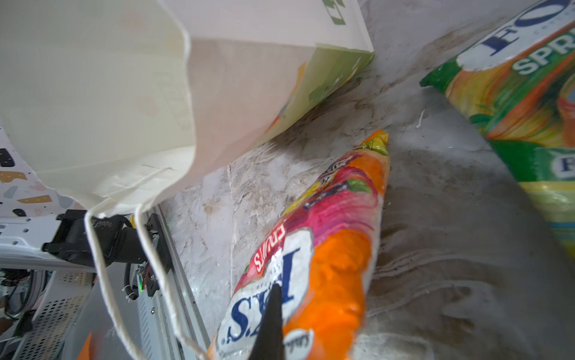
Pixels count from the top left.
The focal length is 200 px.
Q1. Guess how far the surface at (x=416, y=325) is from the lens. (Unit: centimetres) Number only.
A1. 13.0

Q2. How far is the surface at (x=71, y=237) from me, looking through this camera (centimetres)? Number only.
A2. 32.3

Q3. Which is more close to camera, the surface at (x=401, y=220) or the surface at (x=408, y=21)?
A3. surface at (x=401, y=220)

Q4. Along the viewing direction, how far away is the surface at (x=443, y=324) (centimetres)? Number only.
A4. 12.3

